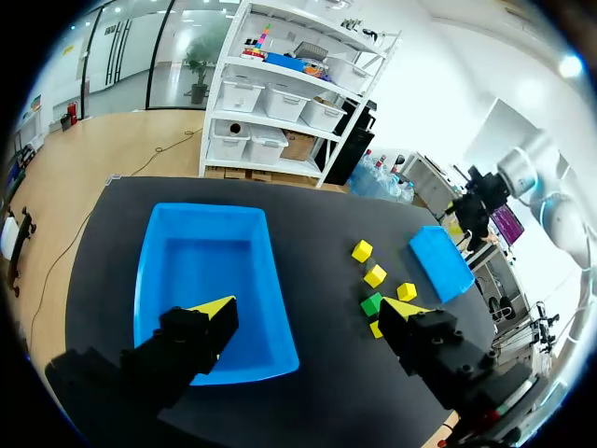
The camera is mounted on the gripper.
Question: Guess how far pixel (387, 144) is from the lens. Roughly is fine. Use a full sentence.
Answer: In camera coordinates, pixel (387, 144) has a depth of 2.37 m.

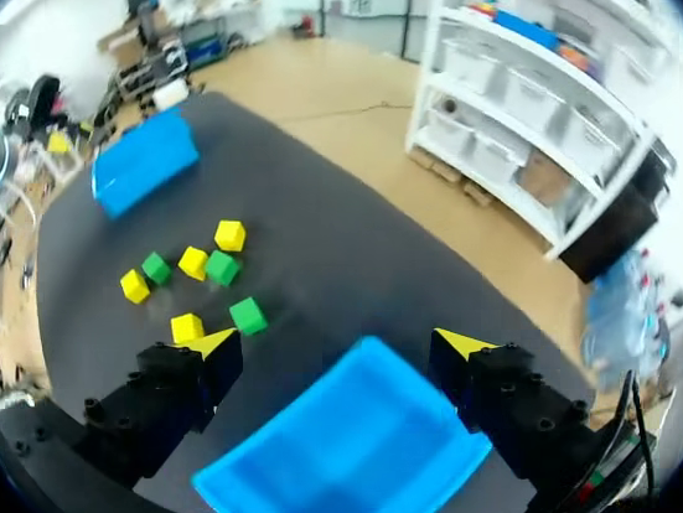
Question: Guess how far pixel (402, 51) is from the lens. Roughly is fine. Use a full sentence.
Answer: In camera coordinates, pixel (402, 51) has a depth of 2.50 m.

